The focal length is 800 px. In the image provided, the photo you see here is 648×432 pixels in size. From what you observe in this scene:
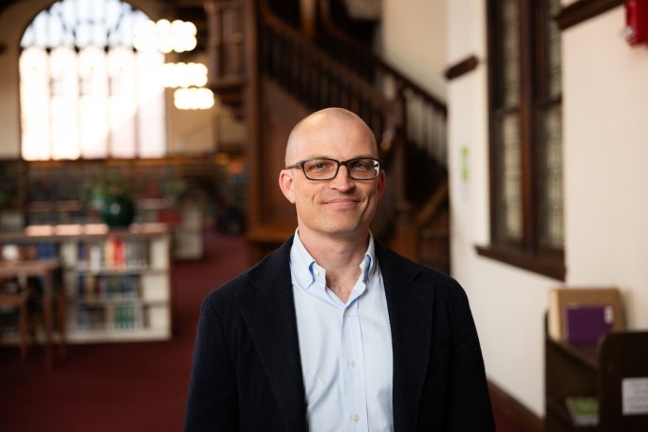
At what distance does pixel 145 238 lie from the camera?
8.18 metres

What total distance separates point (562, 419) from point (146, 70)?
2193cm

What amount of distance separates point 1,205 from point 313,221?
16976 millimetres

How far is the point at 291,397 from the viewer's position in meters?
1.56

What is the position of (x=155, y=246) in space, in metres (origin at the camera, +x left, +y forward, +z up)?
(1.75, 8.32, -0.32)

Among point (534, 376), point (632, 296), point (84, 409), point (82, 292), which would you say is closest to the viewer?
point (632, 296)

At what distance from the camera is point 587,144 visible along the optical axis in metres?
3.85

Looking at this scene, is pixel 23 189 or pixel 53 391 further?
pixel 23 189

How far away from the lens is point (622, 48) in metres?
3.46

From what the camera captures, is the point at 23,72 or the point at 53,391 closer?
the point at 53,391

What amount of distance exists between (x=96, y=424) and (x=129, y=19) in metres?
19.9

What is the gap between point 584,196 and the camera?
3879mm

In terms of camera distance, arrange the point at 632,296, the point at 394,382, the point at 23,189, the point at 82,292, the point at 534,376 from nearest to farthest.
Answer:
the point at 394,382 < the point at 632,296 < the point at 534,376 < the point at 82,292 < the point at 23,189

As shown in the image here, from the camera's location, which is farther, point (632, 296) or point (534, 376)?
point (534, 376)

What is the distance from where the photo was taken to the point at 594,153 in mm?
3758

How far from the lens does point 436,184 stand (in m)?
9.07

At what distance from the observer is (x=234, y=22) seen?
855cm

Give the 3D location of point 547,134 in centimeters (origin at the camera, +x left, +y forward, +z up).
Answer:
(-133, 478, 48)

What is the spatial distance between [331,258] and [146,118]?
23577 millimetres

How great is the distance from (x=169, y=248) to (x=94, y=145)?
1709cm

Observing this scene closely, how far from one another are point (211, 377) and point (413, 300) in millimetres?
441

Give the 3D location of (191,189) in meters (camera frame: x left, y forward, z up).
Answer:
(3.72, 22.48, 0.75)

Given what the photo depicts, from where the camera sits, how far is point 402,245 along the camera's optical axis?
666 cm
